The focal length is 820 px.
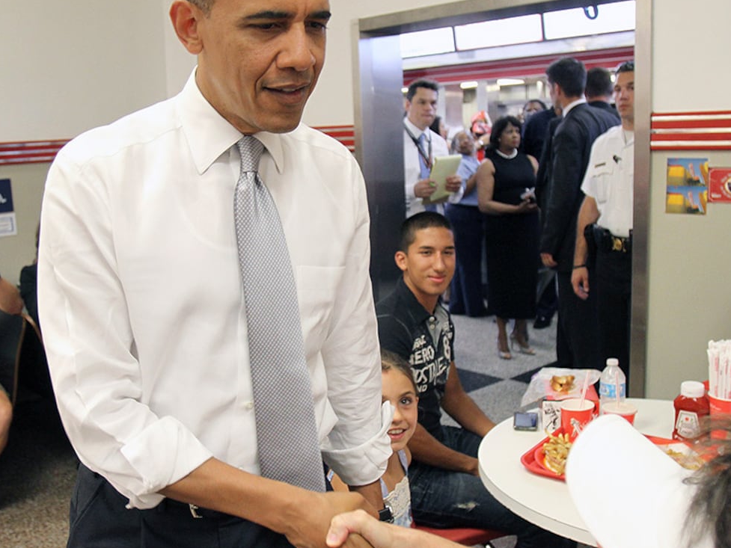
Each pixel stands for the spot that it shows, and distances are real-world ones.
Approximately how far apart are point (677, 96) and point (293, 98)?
2.44m

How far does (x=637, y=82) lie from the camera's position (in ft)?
10.9

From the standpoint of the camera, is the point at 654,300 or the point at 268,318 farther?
the point at 654,300

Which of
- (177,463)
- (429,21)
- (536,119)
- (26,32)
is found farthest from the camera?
(536,119)

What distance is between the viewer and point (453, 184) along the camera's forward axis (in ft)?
19.8

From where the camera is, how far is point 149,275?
3.90 feet

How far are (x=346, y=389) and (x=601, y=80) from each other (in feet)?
13.1

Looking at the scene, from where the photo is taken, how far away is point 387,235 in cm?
477

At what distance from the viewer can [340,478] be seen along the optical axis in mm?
1613

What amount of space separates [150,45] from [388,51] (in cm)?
194

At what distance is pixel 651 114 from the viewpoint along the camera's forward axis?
130 inches

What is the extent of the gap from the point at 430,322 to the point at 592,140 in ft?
7.36

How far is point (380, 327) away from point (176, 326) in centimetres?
160

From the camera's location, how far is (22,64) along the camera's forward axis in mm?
4970

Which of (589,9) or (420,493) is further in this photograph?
(589,9)

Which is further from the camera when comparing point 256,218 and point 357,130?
point 357,130

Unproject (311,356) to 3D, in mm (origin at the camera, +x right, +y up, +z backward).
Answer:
(-91, -139, -1376)

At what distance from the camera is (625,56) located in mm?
8559

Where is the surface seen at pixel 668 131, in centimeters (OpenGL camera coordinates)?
(119, 56, -328)

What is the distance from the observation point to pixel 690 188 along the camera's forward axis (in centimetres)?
327

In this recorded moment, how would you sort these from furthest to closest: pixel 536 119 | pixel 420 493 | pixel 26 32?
1. pixel 536 119
2. pixel 26 32
3. pixel 420 493

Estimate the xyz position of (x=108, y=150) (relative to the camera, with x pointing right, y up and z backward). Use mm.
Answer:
(-380, 182, -1182)

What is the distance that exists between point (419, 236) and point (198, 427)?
188cm
